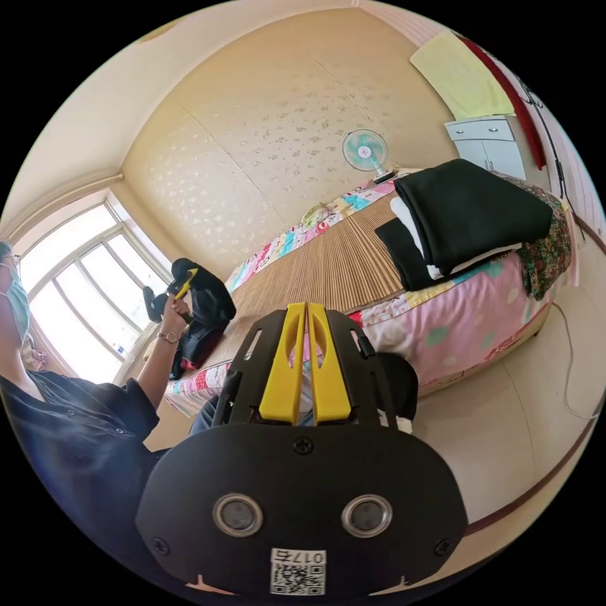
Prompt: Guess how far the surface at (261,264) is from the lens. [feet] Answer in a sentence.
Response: I'd estimate 5.0 feet.

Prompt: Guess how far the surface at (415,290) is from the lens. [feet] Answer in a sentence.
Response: I'd estimate 1.1 feet.

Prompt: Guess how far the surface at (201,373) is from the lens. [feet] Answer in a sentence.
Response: I'd estimate 2.3 feet.

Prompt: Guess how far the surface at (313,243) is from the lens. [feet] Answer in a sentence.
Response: I'd estimate 3.4 feet.

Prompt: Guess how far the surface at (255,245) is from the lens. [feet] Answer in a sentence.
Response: I'd estimate 6.7 feet.

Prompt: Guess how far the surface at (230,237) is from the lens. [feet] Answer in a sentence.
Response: I'd estimate 6.6 feet.

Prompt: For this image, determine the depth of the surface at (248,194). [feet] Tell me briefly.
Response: About 5.4 feet.

